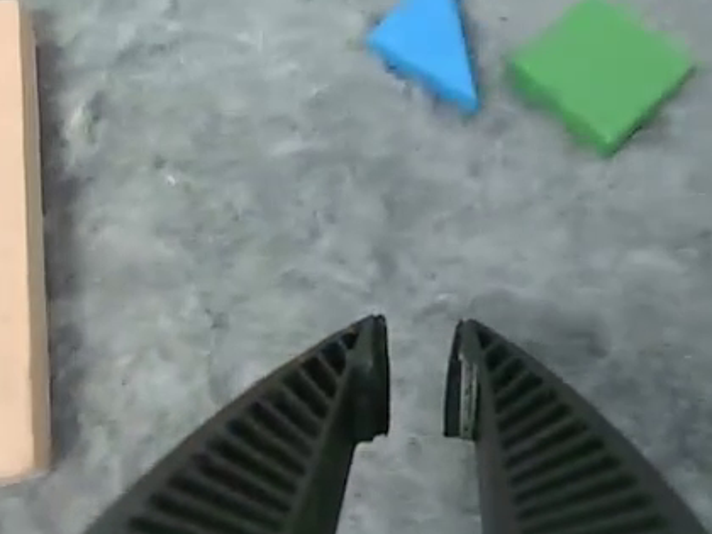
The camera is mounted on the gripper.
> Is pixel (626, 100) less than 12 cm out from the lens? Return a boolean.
false
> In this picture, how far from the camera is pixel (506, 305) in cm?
18.0 cm
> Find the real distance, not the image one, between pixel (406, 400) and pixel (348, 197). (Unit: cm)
5.2 cm
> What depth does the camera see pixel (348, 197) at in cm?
19.1 cm
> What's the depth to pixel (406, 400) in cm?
17.4 cm
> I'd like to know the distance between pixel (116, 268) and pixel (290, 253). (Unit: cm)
4.1 cm
